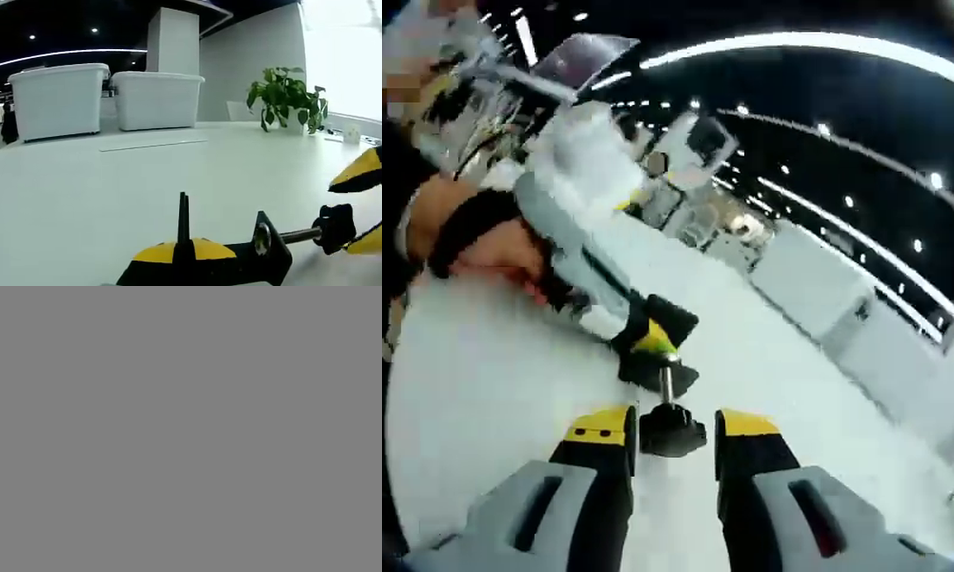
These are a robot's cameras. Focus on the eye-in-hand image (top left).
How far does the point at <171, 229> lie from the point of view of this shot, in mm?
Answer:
about 145 mm
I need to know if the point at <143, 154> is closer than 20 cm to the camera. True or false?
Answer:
false
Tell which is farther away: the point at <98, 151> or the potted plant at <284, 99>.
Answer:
the potted plant at <284, 99>
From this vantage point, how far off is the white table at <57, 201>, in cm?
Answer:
about 16.8 cm
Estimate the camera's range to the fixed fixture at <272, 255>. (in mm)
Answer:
about 75 mm
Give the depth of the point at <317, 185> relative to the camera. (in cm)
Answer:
about 22.1 cm
